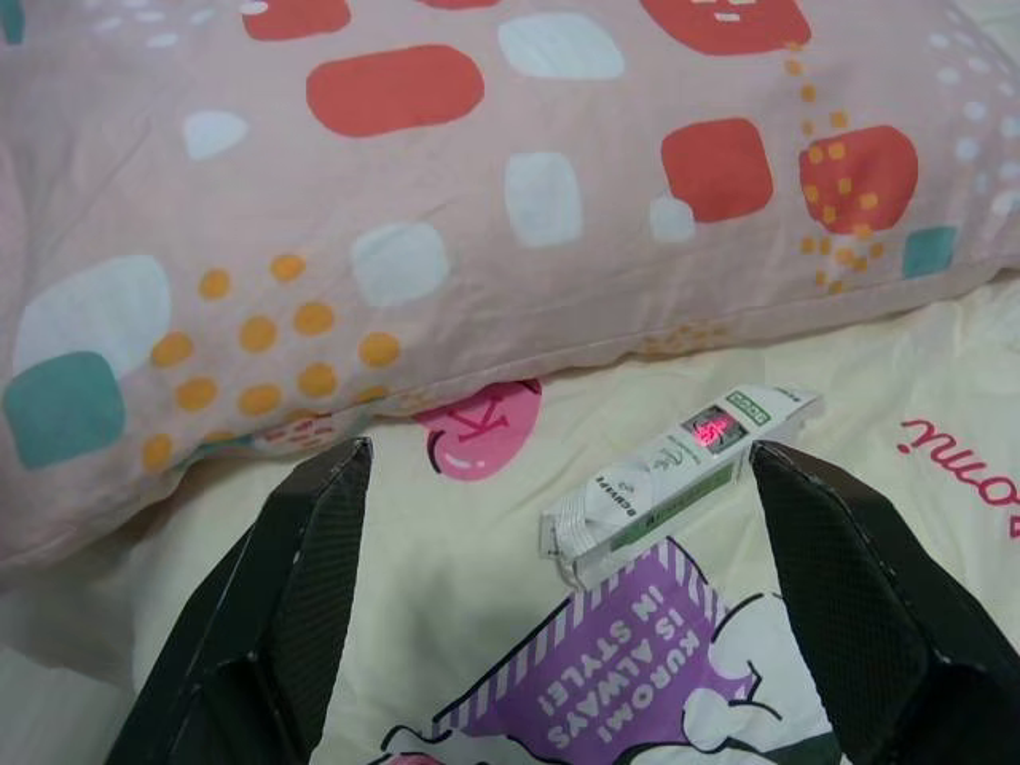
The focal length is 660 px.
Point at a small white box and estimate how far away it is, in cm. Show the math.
Position in the image: (676, 486)
Endpoints: (653, 438), (699, 499)
Size in pixels = sqrt((699 - 653)^2 + (499 - 438)^2) = 76 px
True size ≈ 3.7 cm
Distance = focal length * true size / size in pixels = 660 * 3.7 / 76 = 32.1 cm
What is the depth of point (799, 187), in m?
0.34
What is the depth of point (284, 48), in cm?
29.9
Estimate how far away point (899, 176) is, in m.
0.36
